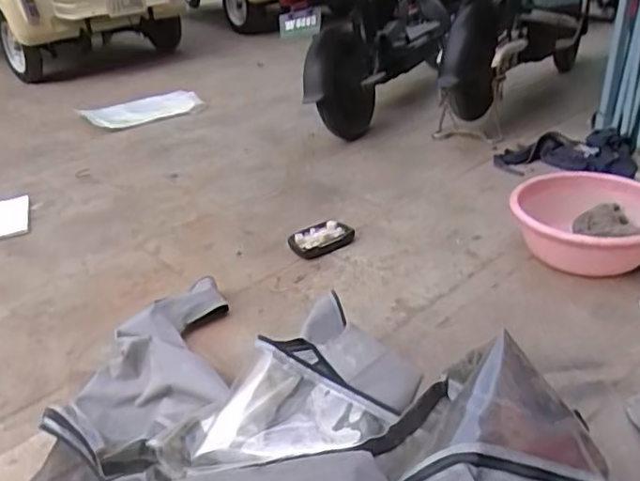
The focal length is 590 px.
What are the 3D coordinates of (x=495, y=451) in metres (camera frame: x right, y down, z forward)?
(0.207, 0.247, 0.698)

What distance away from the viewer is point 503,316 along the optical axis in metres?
1.237

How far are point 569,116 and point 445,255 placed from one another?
4.272 ft

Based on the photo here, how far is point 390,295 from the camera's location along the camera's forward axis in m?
1.342

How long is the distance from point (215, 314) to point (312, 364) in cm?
46.9

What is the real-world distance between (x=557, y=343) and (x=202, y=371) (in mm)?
679

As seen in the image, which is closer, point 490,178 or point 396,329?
point 396,329

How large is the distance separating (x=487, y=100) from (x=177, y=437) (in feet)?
5.835

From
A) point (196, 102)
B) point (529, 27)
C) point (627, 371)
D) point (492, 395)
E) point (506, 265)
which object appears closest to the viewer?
point (492, 395)

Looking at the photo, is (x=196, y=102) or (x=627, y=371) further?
(x=196, y=102)

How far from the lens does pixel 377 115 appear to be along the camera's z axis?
106.08 inches

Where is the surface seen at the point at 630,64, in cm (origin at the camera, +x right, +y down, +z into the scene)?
(106.4, -60.4, 203.8)

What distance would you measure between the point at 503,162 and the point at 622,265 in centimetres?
76.6

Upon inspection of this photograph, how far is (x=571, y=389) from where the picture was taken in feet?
3.477

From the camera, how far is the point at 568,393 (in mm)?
1050

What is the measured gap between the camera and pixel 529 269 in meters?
1.382

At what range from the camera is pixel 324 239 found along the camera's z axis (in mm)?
1567

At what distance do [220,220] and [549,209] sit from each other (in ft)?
2.873

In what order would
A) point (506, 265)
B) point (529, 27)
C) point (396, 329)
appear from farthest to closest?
point (529, 27), point (506, 265), point (396, 329)

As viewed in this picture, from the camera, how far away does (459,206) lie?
1.742 meters

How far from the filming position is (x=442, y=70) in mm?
2246

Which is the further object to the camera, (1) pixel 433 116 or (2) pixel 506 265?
(1) pixel 433 116

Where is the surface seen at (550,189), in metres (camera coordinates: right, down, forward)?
(0.591, -0.131, 1.525)
